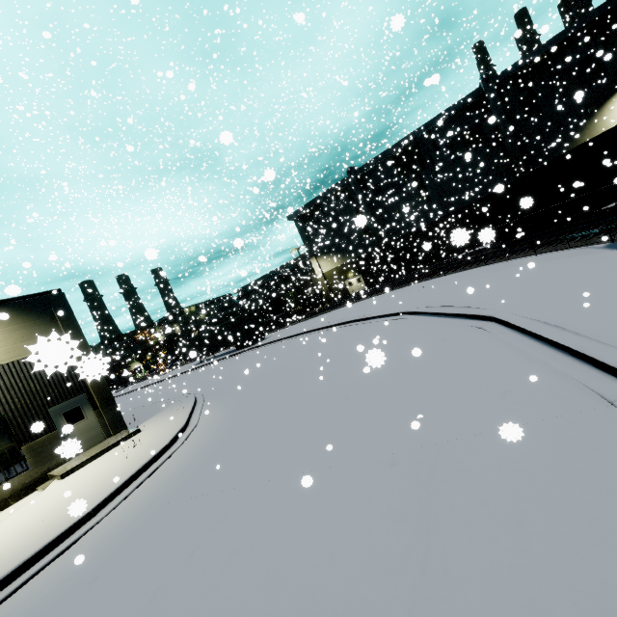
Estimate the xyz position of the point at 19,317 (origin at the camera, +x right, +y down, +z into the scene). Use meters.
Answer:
(-13.02, 0.41, 13.91)

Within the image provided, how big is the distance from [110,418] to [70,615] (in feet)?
39.9

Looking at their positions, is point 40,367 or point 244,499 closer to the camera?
point 40,367

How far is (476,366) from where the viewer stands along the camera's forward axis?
23.1ft

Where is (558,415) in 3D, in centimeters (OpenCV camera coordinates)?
(360, 155, 444)

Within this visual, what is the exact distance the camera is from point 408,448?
5.18m

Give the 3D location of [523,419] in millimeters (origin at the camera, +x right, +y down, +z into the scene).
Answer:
(3268, 1689, 4680)

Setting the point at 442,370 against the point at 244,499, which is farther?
the point at 442,370

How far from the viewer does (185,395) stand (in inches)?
752

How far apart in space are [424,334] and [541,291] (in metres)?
3.73

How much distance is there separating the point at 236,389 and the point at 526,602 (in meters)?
14.5

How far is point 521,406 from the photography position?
5008 millimetres

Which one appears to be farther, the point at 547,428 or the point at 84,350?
the point at 84,350

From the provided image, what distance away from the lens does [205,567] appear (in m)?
4.48

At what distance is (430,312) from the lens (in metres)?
13.7

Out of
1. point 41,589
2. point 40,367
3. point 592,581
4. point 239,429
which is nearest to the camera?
point 40,367

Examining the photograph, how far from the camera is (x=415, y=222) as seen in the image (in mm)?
40656

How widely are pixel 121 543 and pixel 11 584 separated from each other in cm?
243

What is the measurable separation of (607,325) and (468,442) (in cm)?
379

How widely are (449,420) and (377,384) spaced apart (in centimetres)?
315

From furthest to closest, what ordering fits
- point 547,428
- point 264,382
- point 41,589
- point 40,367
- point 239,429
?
point 264,382
point 239,429
point 41,589
point 547,428
point 40,367

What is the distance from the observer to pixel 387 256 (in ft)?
144

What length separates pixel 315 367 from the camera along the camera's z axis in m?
13.3
